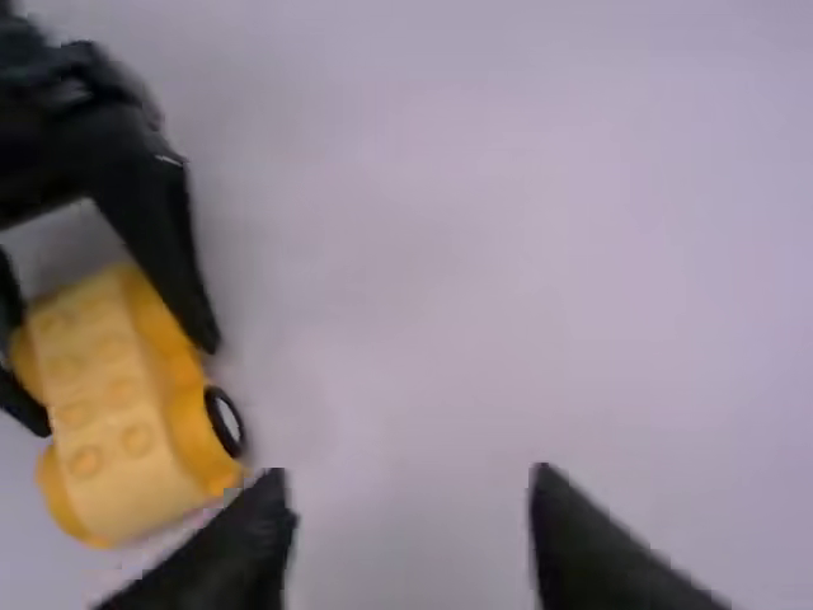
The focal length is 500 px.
Input: What's the along-axis gap between the gripper tips and the rounded yellow block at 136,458? Tell me briefly.
Output: 46 mm along the approach axis.
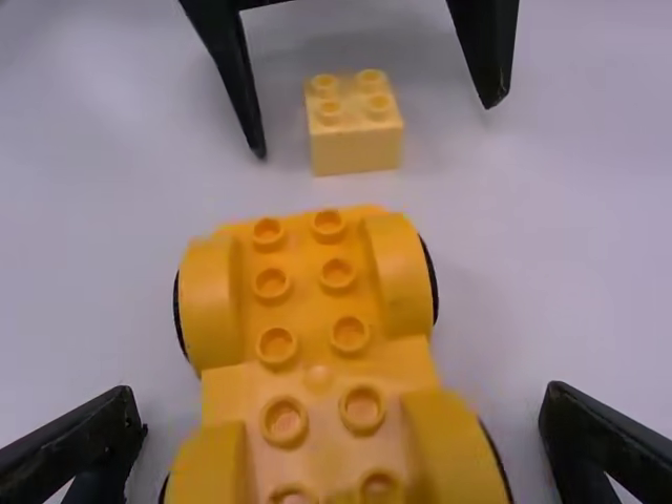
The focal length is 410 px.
Input: What's the along-axis gap between the gripper tips and the yellow block at 307,314? Tell me briefly.
Output: 10 mm along the approach axis.
